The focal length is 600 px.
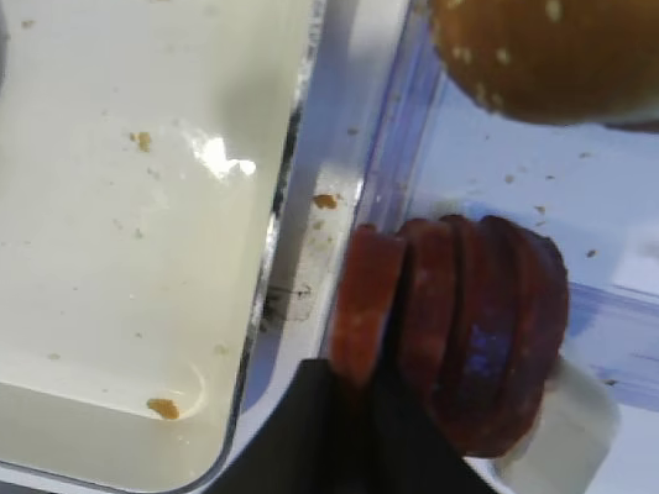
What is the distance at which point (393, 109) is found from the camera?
0.163 m

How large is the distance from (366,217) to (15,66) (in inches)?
4.08

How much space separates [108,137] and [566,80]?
0.130m

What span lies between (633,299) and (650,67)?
122mm

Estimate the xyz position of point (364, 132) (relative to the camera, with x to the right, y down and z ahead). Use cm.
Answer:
(1.0, -3.2, 16.7)

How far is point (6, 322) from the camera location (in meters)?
0.200

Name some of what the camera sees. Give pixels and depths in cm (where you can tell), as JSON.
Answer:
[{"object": "clear plastic rack", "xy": [643, 336]}, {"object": "meat patties", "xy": [448, 336], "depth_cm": 12.5}, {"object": "white stop block", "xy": [564, 439], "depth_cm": 13.2}, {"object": "tray", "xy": [257, 285], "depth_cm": 16.2}]

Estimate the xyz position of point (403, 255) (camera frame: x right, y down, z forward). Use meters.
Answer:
(0.015, 0.002, 0.122)

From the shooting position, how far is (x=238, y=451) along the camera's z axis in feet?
0.278

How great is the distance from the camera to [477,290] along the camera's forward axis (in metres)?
0.126

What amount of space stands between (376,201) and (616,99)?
97mm

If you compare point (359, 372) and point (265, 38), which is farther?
point (265, 38)

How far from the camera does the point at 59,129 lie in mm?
172

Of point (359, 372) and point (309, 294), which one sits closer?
point (359, 372)

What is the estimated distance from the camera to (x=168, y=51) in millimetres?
161

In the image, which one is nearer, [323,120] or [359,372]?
[359,372]

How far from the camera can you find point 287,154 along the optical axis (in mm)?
145

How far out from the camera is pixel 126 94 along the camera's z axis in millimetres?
166
